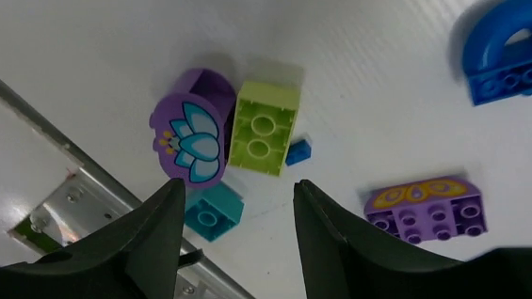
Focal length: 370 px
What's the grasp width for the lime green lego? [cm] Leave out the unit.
3.1
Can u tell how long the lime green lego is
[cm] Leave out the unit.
5.0
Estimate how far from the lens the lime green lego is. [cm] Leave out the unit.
19.4
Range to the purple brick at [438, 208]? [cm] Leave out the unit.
20.5
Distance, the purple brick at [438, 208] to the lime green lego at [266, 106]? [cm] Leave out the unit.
11.2
